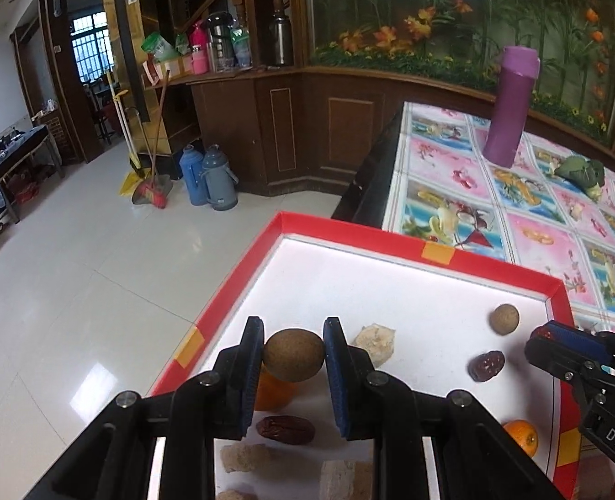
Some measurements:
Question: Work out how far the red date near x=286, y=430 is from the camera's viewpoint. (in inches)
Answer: Roughly 4.9 inches

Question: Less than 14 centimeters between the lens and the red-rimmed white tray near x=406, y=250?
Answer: No

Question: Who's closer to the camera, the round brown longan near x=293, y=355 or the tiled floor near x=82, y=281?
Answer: The round brown longan

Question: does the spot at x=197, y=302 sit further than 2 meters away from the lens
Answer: No

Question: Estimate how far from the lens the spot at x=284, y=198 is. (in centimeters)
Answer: Roughly 161.1 centimeters

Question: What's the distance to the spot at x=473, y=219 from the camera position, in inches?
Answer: Roughly 11.2 inches

